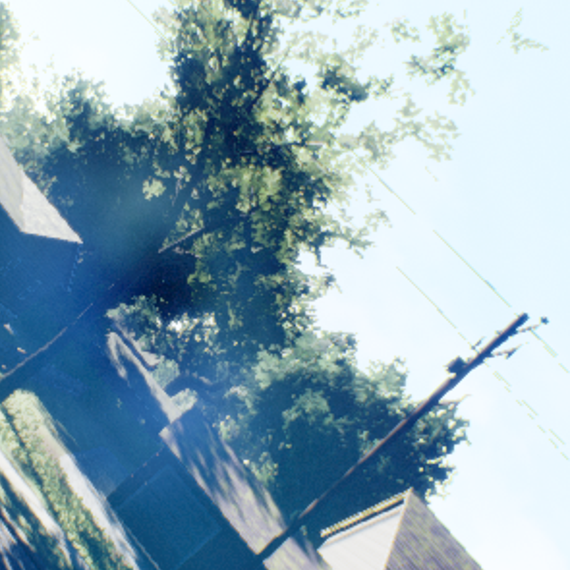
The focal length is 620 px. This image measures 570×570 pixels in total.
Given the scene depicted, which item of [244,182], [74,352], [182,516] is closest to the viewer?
[182,516]

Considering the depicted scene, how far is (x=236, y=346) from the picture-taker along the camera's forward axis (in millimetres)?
60005

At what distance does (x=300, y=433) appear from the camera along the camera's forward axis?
55.8 m

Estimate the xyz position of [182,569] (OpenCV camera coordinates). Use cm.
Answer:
(-436, 1181, 2518)

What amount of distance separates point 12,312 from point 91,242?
41.8 feet

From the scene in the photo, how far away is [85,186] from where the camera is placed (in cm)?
4973

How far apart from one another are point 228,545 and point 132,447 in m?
22.6

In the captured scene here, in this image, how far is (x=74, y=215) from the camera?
46.9 m

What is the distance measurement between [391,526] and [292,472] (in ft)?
87.0

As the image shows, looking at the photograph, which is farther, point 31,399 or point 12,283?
point 12,283

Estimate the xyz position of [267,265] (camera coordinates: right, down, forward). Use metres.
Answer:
(-1.87, -1.60, 52.74)

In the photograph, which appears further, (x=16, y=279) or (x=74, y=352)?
(x=74, y=352)

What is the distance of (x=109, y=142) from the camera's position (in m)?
45.4

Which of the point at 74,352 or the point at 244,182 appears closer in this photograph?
the point at 244,182

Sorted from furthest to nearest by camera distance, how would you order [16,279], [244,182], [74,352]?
[74,352]
[16,279]
[244,182]

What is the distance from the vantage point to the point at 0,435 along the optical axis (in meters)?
17.0

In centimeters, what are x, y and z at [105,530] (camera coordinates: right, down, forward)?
(-635, 862, 2074)

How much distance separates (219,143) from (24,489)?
40.4 ft

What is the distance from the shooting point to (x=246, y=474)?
3059 cm

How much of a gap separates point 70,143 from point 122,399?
23782 millimetres

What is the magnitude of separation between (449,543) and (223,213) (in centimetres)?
2893

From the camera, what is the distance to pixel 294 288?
58648mm

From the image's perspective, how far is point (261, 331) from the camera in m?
57.1
